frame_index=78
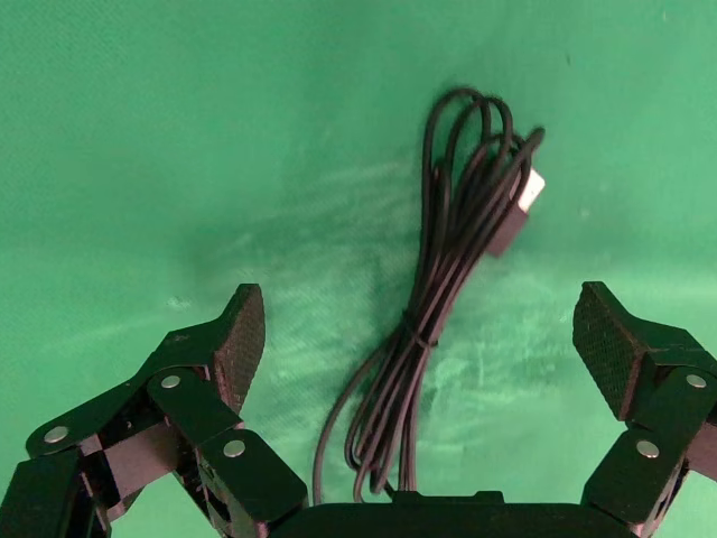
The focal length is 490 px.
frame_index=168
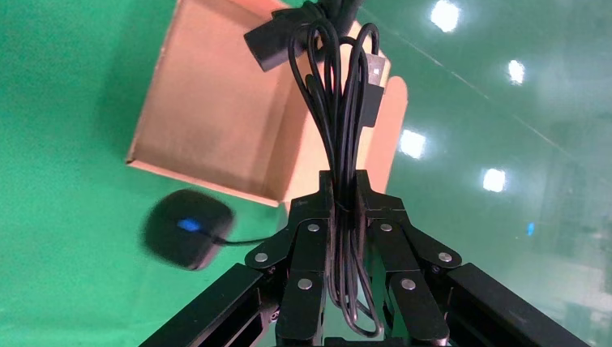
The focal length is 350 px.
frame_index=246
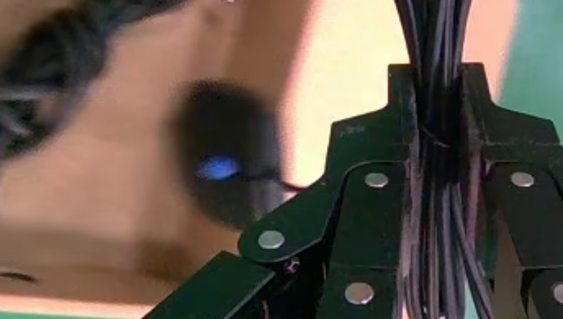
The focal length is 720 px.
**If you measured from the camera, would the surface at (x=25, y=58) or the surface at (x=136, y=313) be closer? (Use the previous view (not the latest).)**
The surface at (x=25, y=58).

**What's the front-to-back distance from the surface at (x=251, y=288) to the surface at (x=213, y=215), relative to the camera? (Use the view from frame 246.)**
261 mm.

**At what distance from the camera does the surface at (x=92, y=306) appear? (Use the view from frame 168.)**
373 mm.

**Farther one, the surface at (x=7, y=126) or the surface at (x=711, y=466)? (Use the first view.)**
The surface at (x=7, y=126).

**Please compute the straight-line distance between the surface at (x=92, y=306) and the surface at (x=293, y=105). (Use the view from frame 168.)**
313 mm.

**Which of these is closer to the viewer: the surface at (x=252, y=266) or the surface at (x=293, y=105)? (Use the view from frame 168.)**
The surface at (x=252, y=266).

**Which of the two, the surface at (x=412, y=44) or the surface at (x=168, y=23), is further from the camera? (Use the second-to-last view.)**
The surface at (x=412, y=44).

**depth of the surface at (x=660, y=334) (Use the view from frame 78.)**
112 mm.

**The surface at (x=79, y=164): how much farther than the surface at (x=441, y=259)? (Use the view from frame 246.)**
192 mm.

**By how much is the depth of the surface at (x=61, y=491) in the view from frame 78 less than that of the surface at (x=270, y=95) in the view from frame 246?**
271 mm.

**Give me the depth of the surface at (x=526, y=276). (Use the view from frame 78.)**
158 mm.

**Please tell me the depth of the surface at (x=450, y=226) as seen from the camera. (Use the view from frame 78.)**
149 mm.

